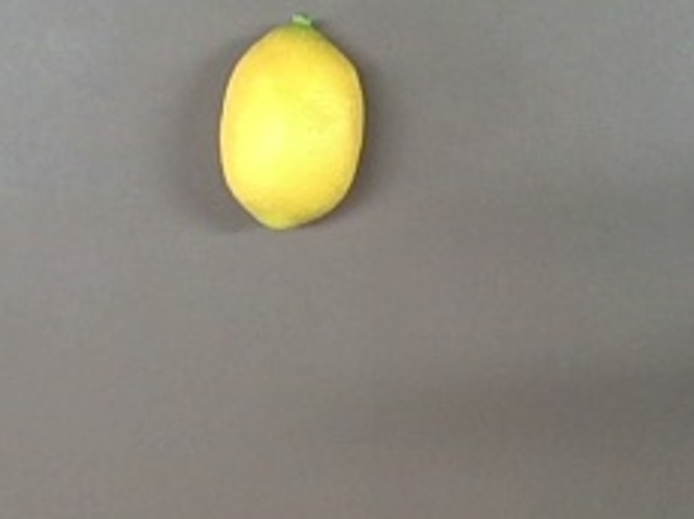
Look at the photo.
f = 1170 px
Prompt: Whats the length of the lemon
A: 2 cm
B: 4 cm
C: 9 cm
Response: C

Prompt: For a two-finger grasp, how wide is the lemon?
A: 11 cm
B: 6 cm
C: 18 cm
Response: B

